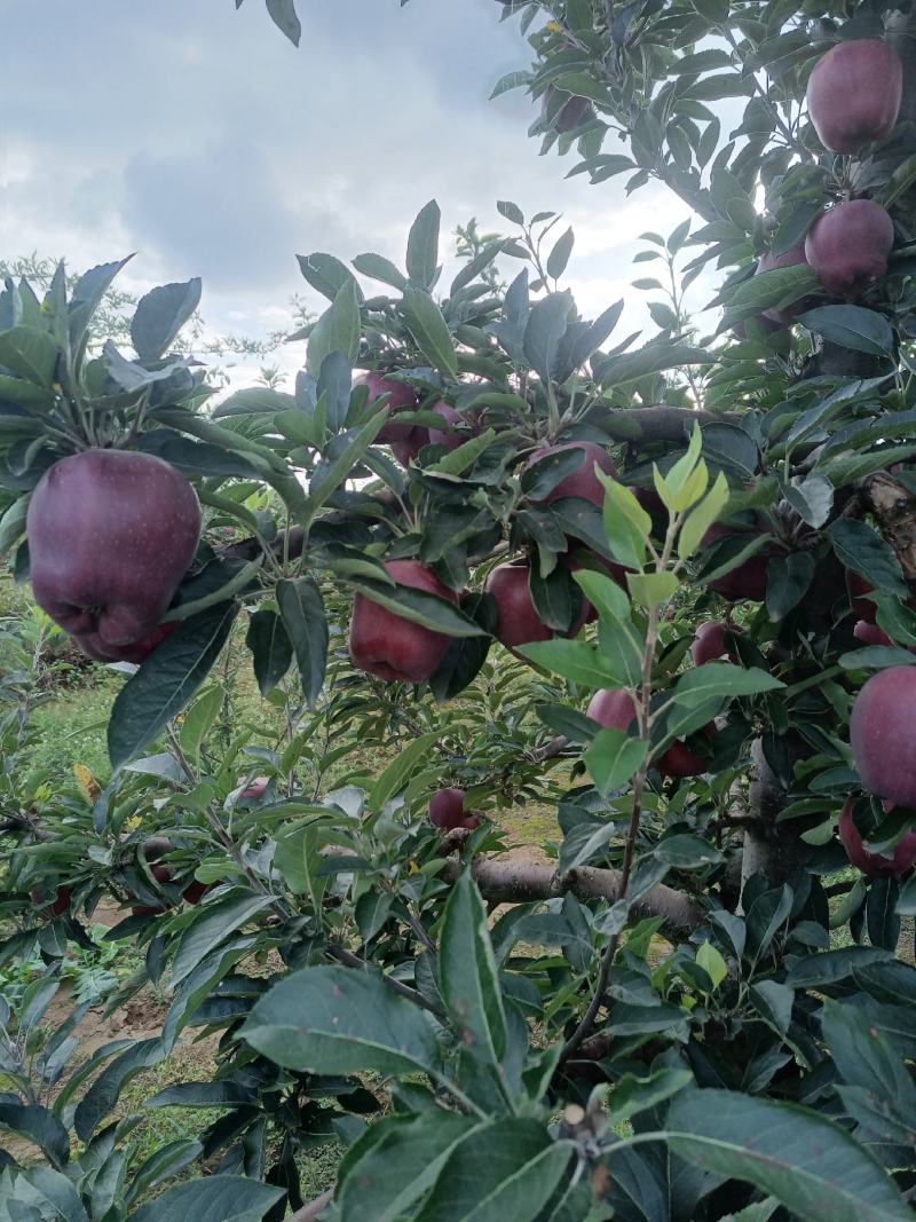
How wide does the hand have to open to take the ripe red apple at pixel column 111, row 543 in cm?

8.4 centimetres

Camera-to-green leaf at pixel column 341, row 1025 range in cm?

39.3 centimetres

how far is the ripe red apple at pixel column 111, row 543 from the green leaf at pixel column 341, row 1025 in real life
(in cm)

25.2 centimetres

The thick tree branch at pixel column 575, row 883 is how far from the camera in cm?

93.0 centimetres

